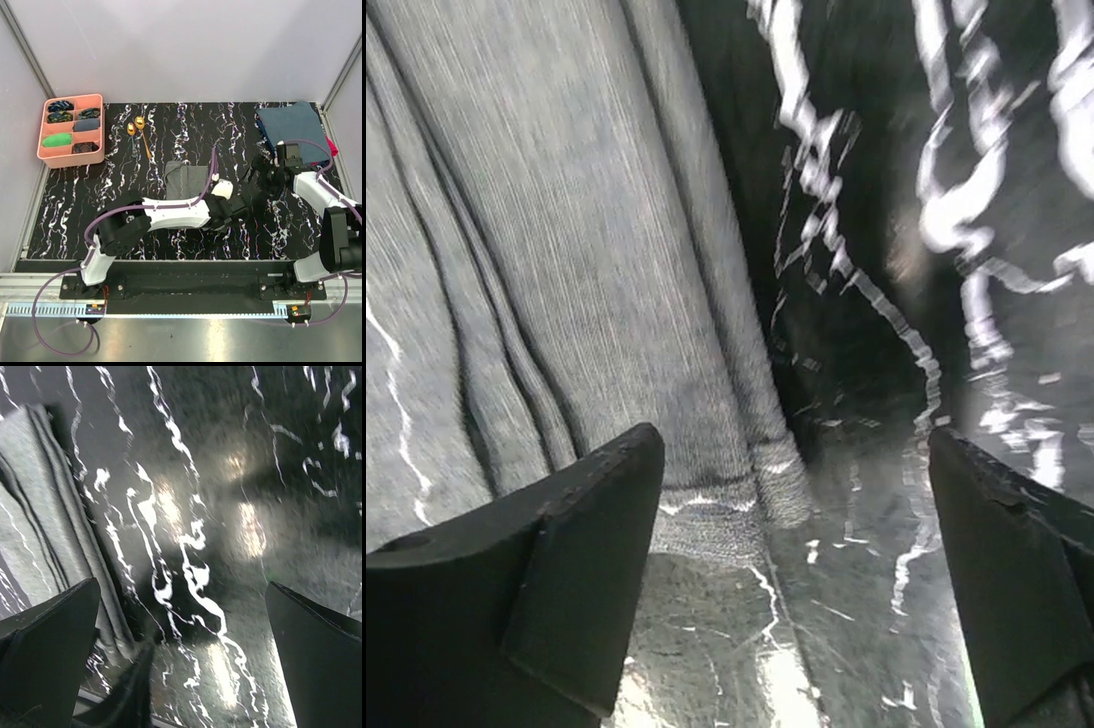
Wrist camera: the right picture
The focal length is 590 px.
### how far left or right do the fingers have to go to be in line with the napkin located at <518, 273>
Maybe 2.9 in left.

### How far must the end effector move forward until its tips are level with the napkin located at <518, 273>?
About 1.4 in.

